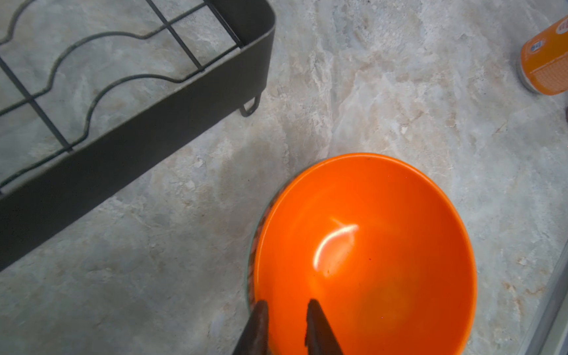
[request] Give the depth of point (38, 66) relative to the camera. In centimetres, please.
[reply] 15 centimetres
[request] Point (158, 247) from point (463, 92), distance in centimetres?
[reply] 31 centimetres
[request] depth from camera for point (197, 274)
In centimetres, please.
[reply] 15 centimetres
